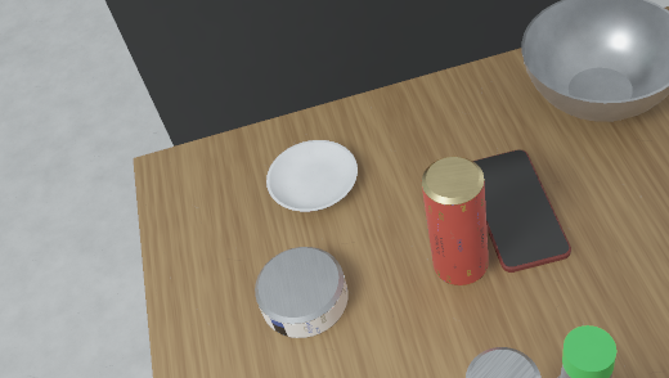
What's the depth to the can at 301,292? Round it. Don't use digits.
Seventy-eight centimetres.
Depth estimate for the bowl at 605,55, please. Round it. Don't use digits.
Ninety-four centimetres.
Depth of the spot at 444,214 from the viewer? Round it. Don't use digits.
Seventy-one centimetres.
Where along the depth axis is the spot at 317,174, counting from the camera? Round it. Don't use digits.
Ninety-one centimetres.
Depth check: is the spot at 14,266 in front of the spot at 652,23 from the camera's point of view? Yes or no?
No.
